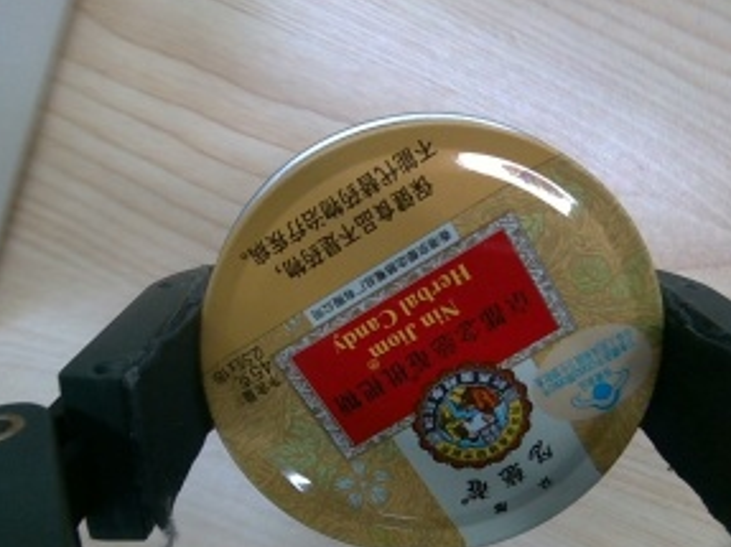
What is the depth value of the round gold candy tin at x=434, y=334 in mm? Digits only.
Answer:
72
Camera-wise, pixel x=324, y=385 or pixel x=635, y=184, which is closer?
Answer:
pixel x=324, y=385
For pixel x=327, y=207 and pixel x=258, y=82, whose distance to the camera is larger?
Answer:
pixel x=258, y=82
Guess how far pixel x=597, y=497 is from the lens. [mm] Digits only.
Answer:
173
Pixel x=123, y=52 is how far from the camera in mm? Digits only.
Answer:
156
